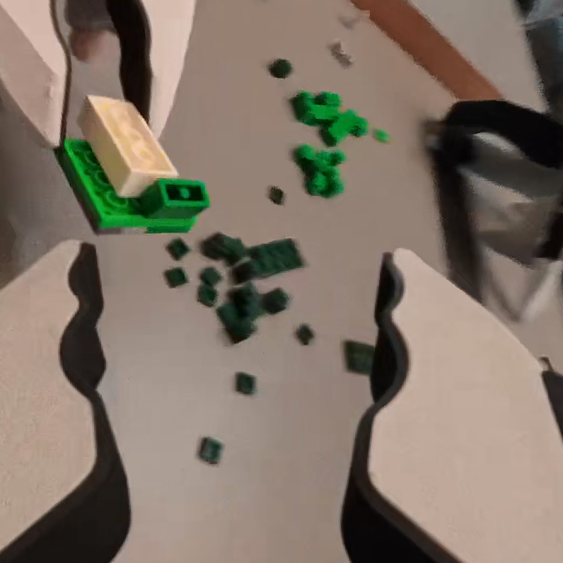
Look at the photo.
Could you estimate how far point (x=141, y=175) is from the camera? Answer in centimetres. Roughly is fine.
15 cm
Between point (x=293, y=368) and point (x=547, y=60), which is nearer the lens?
point (x=293, y=368)
Looking at this photo, what's the depth of point (x=460, y=308)? Answer in centimetres. Roughly is fine.
11 cm
Estimate the camera's range to point (x=37, y=88). Answer in centimetres. Roughly is fine.
15 cm
